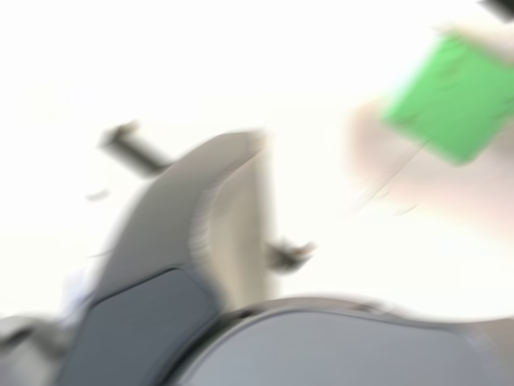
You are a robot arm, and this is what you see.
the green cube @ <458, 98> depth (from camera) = 16 centimeters
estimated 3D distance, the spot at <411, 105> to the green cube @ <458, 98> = 2 centimeters
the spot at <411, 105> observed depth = 16 centimeters
